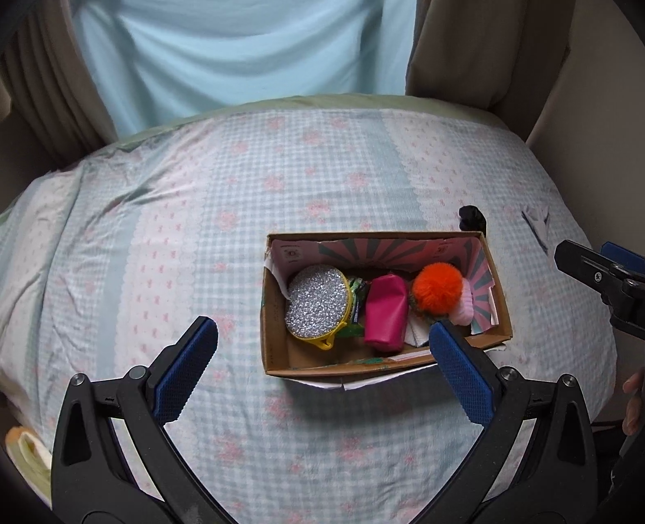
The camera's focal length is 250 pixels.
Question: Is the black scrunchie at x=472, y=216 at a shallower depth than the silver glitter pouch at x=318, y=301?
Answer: No

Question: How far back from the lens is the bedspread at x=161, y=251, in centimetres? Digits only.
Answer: 42.6

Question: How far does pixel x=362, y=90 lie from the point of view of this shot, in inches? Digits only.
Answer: 33.3

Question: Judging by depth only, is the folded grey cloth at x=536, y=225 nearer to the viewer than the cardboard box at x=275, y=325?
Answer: No

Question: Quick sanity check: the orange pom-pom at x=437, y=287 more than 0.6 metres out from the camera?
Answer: No

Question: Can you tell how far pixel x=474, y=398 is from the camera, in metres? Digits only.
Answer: 0.068

